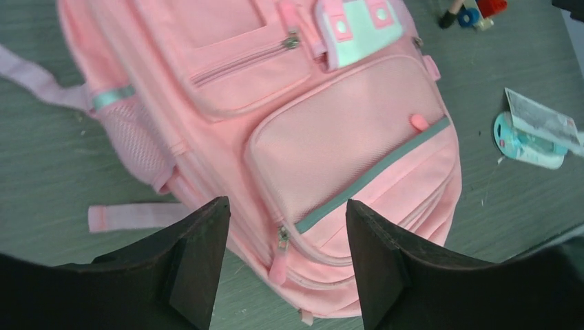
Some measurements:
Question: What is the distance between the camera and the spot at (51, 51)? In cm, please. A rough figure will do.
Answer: About 31 cm.

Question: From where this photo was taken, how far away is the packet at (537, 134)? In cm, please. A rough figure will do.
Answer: About 50 cm.

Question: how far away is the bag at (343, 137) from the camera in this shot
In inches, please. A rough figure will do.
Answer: About 10 in.

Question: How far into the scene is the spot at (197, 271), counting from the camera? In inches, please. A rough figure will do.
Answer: About 4 in.

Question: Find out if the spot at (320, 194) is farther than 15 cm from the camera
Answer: Yes.

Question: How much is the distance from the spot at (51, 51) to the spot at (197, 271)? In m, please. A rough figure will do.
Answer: About 0.34 m.

